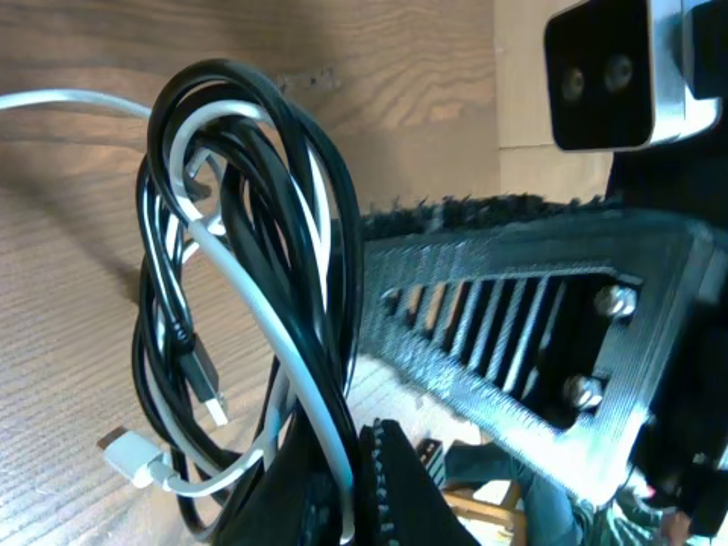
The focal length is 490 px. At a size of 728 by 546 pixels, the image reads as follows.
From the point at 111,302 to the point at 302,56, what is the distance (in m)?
0.237

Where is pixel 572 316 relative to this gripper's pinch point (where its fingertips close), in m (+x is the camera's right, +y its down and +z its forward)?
(0.048, -0.025, 0.011)

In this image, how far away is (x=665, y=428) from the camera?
0.109m

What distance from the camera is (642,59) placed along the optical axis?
12.5 centimetres

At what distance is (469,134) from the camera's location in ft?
2.321

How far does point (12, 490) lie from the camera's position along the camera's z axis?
22.0 cm

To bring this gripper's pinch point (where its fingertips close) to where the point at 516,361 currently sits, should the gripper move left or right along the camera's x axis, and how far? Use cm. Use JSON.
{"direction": "right", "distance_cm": 3.6}

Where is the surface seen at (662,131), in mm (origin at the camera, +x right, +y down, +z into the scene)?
(75, -36, 126)

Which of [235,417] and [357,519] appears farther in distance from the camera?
[235,417]

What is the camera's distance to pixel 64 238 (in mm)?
233

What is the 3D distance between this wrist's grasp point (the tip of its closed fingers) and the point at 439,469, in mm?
586

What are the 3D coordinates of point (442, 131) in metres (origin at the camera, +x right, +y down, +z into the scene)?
(0.097, -0.178, 0.621)

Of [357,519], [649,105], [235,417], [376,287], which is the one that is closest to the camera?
[357,519]

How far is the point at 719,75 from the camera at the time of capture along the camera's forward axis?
118 mm

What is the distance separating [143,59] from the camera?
0.864 ft

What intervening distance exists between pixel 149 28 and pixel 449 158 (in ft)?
1.456

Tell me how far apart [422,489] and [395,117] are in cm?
48.5

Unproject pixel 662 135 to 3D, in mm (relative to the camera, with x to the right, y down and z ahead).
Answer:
(75, -35, 126)

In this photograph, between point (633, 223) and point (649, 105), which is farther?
point (649, 105)

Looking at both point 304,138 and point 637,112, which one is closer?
point 304,138

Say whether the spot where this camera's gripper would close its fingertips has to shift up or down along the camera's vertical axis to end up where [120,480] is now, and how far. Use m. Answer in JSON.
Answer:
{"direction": "down", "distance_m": 0.081}

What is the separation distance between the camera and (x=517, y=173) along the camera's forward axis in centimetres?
82.7

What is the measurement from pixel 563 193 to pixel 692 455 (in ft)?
2.486

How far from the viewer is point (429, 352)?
0.103 meters

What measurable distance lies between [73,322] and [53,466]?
7.1cm

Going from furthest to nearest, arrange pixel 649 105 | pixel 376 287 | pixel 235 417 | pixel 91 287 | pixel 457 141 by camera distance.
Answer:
1. pixel 457 141
2. pixel 235 417
3. pixel 91 287
4. pixel 649 105
5. pixel 376 287

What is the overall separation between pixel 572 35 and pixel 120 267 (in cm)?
23.3
